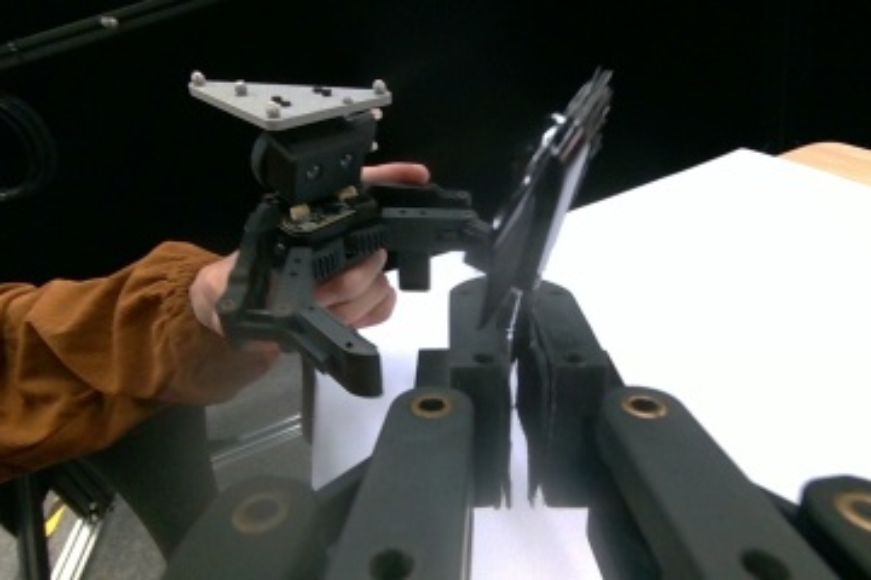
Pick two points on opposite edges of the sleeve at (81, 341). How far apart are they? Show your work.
Actual size ~ 11.1 cm
Edge pixels: (61, 281), (113, 439)
Apparent size = sqrt((113 - 61)**2 + (439 - 281)**2) = 166 px
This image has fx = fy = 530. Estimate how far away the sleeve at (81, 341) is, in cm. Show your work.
Depth = focal length * actual size / apparent size = 530 * 11.1 / 166 = 35.4 cm
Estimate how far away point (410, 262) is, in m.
0.289
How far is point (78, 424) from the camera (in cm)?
34.1
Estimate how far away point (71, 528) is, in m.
1.342
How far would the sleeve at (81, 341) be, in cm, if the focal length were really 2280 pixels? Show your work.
Depth = focal length * actual size / apparent size = 2280 * 11.1 / 166 = 152.5 cm
